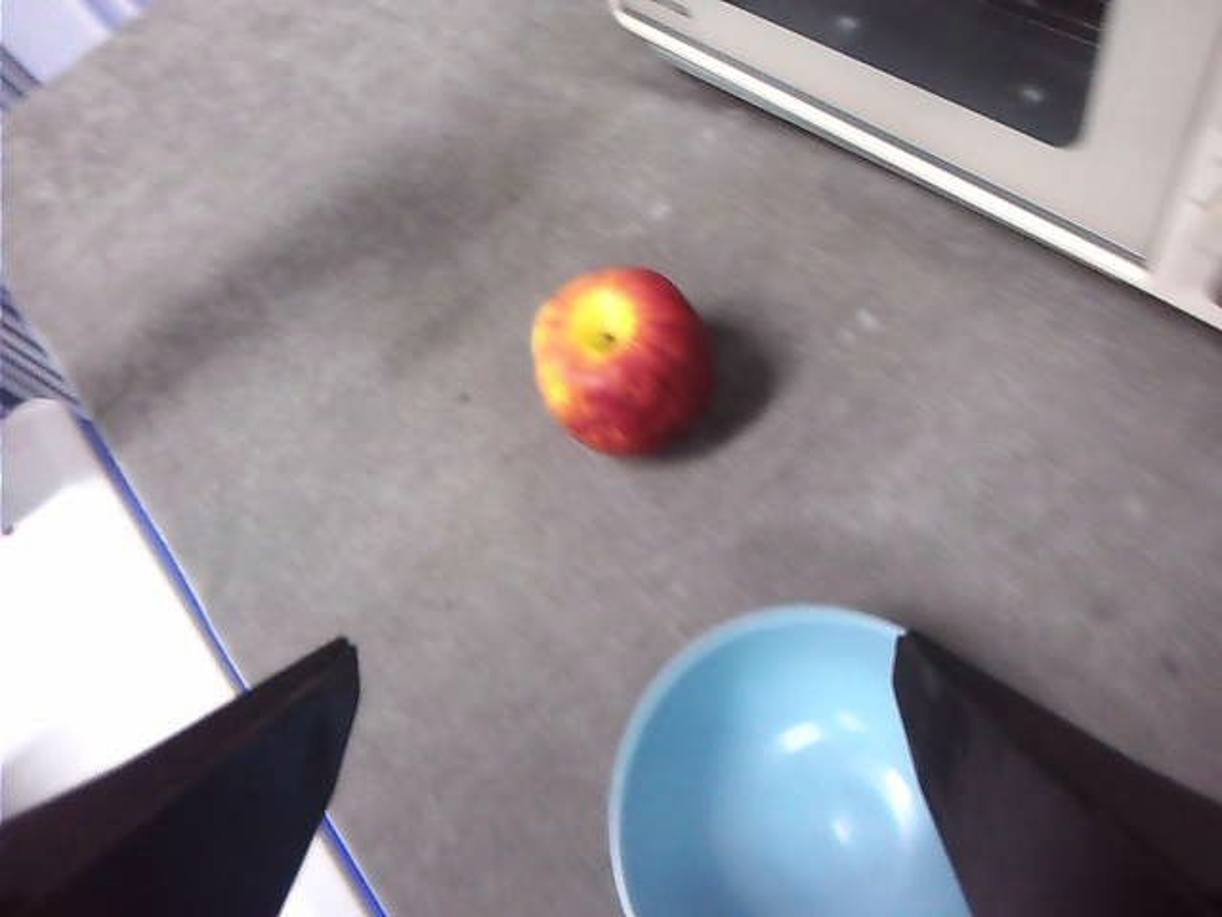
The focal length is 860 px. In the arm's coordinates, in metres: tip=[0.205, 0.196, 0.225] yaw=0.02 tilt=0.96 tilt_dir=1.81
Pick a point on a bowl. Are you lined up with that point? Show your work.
Bowl: at (783, 767)
Spot straight below the gripper: (798, 850)
Error right in the picture ≈ -0.001 m
Error up in the picture ≈ 0.025 m
Picture right, in the arm's axes = (cos(yaw), sin(yaw)) = (cos(0.02), sin(0.02)) = (1.000, 0.020)
Picture up, in the arm's axes = (-sin(yaw), cos(yaw)) = (-0.020, 1.000)
Move = error right × picture right + error up × picture up = -0.001 × (1.000, 0.020) + 0.025 × (-0.020, 1.000) = (-0.002, 0.025) m
Goal = tip + move = (0.205, 0.196) + (-0.002, 0.025) = (0.203, 0.221) m
Distance to move = √((-0.002)² + 0.025²) = 0.025 m
Lined up (within 0.02 m)? 0.025 ≥ 0.02, so no
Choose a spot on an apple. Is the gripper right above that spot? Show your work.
Apple: at (621, 362)
Spot straight below the gripper: (798, 850)
Error right in the picture ≈ -0.042 m
Error up in the picture ≈ 0.162 m
Picture right, in the arm's axes = (cos(yaw), sin(yaw)) = (cos(0.02), sin(0.02)) = (1.000, 0.020)
Picture up, in the arm's axes = (-sin(yaw), cos(yaw)) = (-0.020, 1.000)
Move = error right × picture right + error up × picture up = -0.042 × (1.000, 0.020) + 0.162 × (-0.020, 1.000) = (-0.045, 0.161) m
Goal = tip + move = (0.205, 0.196) + (-0.045, 0.161) = (0.160, 0.357) m
Distance to move = √((-0.045)² + 0.161²) = 0.167 m
Lined up (within 0.02 m)? 0.167 ≥ 0.02, so no
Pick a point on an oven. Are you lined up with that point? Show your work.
Oven: at (993, 98)
Spot straight below the gripper: (798, 850)
Error right in the picture ≈ 0.104 m
Error up in the picture ≈ 0.234 m
Picture right, in the arm's axes = (cos(yaw), sin(yaw)) = (cos(0.02), sin(0.02)) = (1.000, 0.020)
Picture up, in the arm's axes = (-sin(yaw), cos(yaw)) = (-0.020, 1.000)
Move = error right × picture right + error up × picture up = 0.104 × (1.000, 0.020) + 0.234 × (-0.020, 1.000) = (0.099, 0.236) m
Goal = tip + move = (0.205, 0.196) + (0.099, 0.236) = (0.304, 0.432) m
Distance to move = √(0.099² + 0.236²) = 0.256 m
Lined up (within 0.02 m)? 0.256 ≥ 0.02, so no
